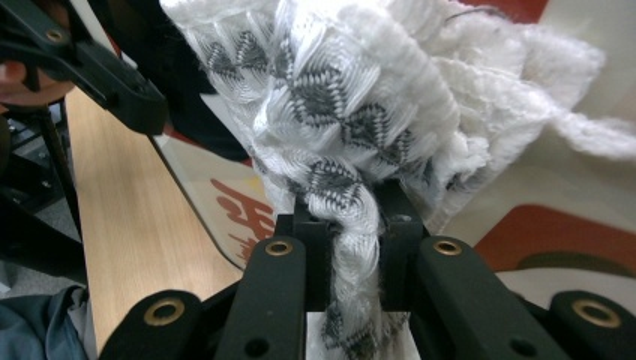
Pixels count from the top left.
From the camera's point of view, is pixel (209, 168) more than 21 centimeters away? no
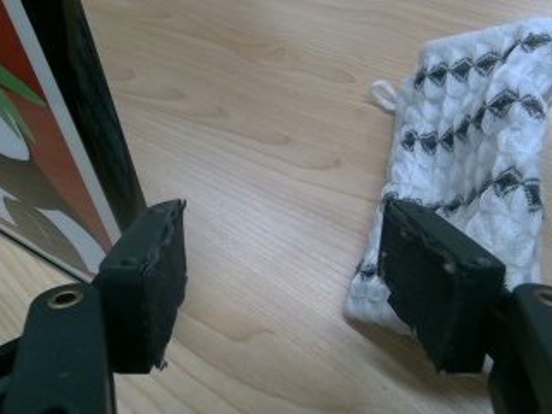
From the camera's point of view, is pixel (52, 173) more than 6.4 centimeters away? yes
